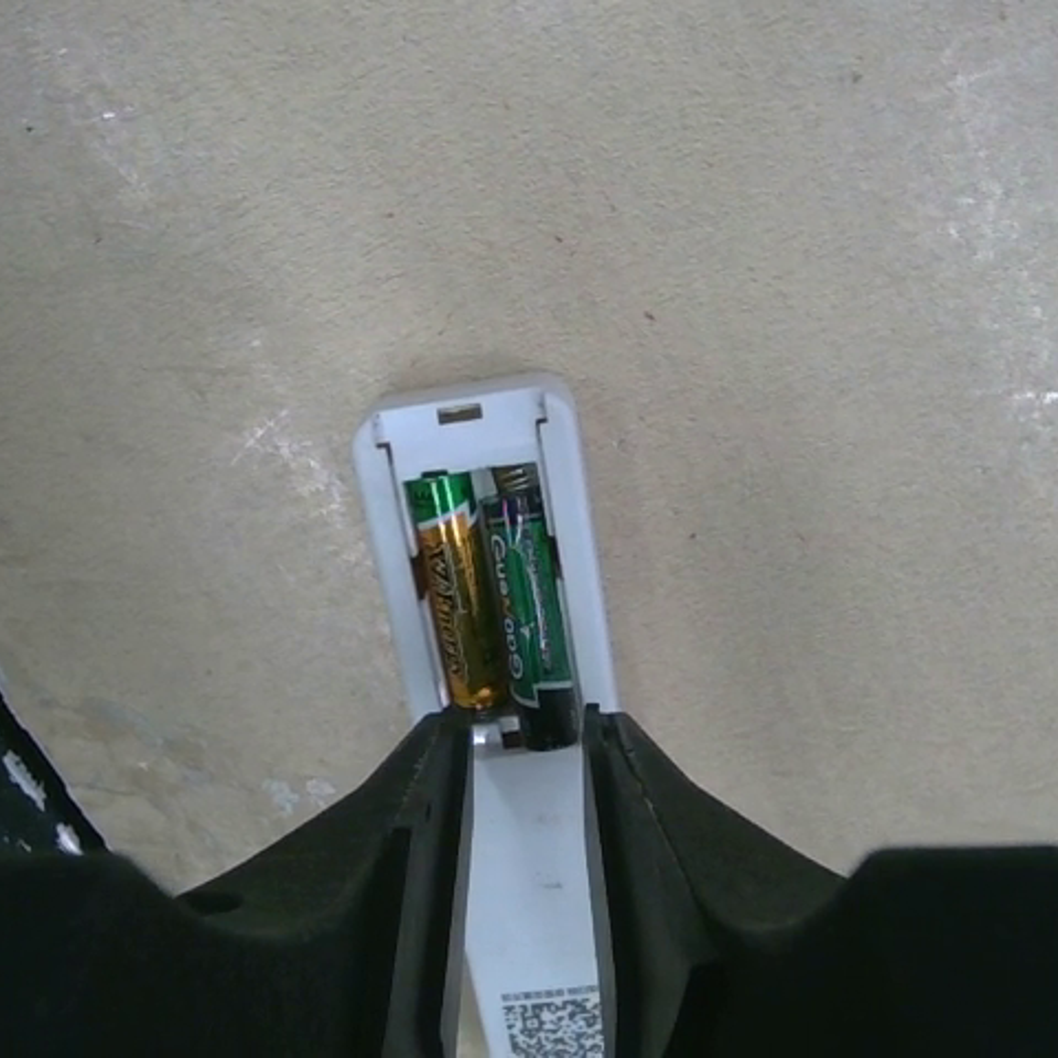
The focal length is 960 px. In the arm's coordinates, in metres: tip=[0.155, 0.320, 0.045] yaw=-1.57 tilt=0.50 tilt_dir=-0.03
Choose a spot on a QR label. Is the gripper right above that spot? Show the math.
QR label: pixel (541, 1015)
Where the gripper would land: (529, 680)
Error right in the image ≈ 0.002 m
Error up in the image ≈ -0.073 m
Image right, in the arm's axes = (cos(yaw), sin(yaw)) = (cos(-1.57), sin(-1.57)) = (0.001, -1.000)
Image up, in the arm's axes = (-sin(yaw), cos(yaw)) = (1.000, 0.001)
Move = error right × image right + error up × image up = 0.002 × (0.001, -1.000) + (-0.073) × (1.000, 0.001) = (-0.073, -0.002) m
Goal = tip + move = (0.155, 0.320) + (-0.073, -0.002) = (0.082, 0.318) m
Distance to move = √((-0.073)² + (-0.002)²) = 0.073 m
Lined up (within 0.02 m)? 0.073 ≥ 0.02, so no
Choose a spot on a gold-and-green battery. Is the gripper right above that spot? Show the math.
Gold-and-green battery: pixel (444, 505)
Where the gripper would land: (529, 680)
Error right in the image ≈ -0.013 m
Error up in the image ≈ 0.029 m
Image right, in the arm's axes = (cos(yaw), sin(yaw)) = (cos(-1.57), sin(-1.57)) = (0.001, -1.000)
Image up, in the arm's axes = (-sin(yaw), cos(yaw)) = (1.000, 0.001)
Move = error right × image right + error up × image up = -0.013 × (0.001, -1.000) + 0.029 × (1.000, 0.001) = (0.029, 0.013) m
Goal = tip + move = (0.155, 0.320) + (0.029, 0.013) = (0.184, 0.333) m
Distance to move = √(0.029² + 0.013²) = 0.032 m
Lined up (within 0.02 m)? 0.032 ≥ 0.02, so no
